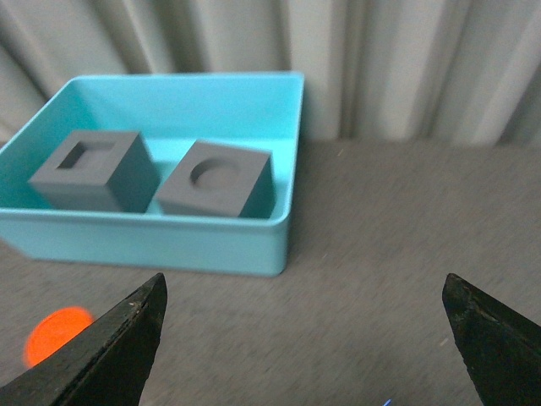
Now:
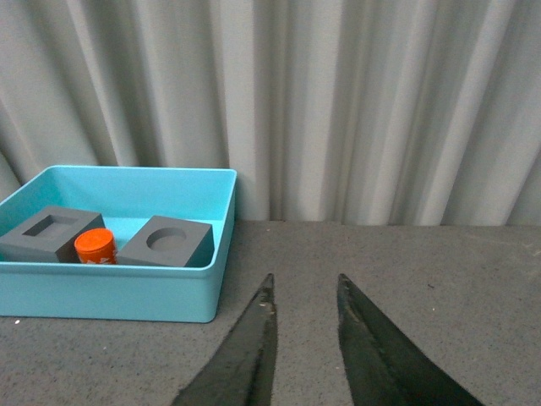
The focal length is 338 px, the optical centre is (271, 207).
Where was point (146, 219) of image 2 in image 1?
[190, 143]
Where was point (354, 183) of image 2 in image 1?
[459, 86]
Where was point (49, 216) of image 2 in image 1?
[79, 143]
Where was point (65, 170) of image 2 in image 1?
[91, 82]
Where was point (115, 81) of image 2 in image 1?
out of view
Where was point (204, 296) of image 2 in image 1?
[274, 251]
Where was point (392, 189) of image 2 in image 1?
[518, 93]
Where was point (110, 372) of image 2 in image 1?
[169, 333]
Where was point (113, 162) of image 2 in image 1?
[145, 66]
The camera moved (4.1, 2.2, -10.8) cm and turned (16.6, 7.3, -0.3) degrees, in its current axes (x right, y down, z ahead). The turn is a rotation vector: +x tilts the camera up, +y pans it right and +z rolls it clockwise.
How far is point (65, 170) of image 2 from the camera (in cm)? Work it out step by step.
In image 1: (91, 82)
Lens distortion: small
With the camera's turn undone = (91, 82) rotated by (-16.6, -7.3, 0.3) degrees = (46, 179)
Parallax in x = 46 − 65 = -19 px
Pixels from centre = 46 − 271 = -225 px
Depth = (focal length × move right − pixels from centre × move ahead) / parallax = (338 × 4.1 − (-225) × (-10.8)) / (-19) = (1385.8 − 2430) / (-19) = -1044.2 / (-19) = 55.0 cm
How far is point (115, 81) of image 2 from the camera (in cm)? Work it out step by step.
In image 1: out of view, so can't triangulate
Depth ≈ 50.4 cm
